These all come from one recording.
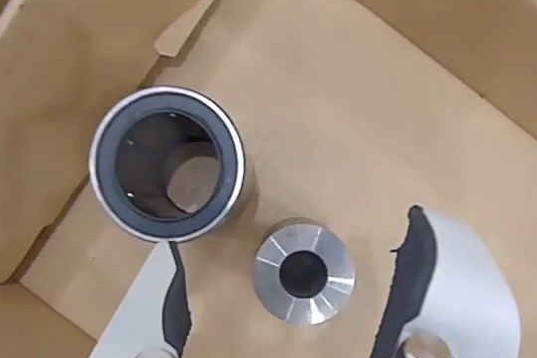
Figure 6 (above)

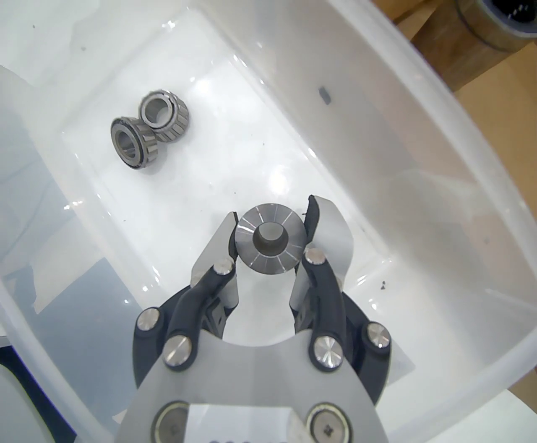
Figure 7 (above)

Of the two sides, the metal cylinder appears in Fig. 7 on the right.
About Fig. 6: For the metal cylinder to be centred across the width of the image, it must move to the right.
